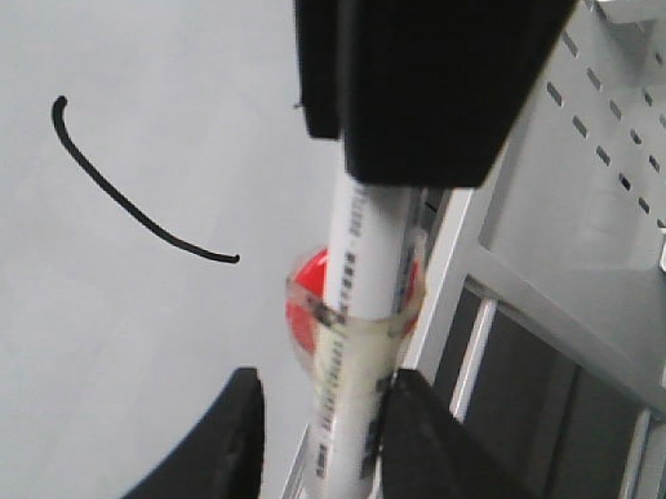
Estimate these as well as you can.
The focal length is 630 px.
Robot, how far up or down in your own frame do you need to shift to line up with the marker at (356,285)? 2.7 centimeters up
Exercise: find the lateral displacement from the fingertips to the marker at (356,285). 0.6 centimeters to the right
